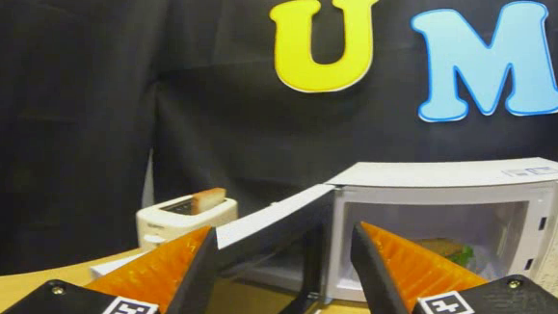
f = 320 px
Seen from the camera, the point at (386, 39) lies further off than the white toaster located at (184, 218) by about 0.18 meters.
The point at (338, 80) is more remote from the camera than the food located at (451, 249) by 0.27 meters.
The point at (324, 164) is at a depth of 0.78 meters.
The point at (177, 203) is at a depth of 0.58 meters.
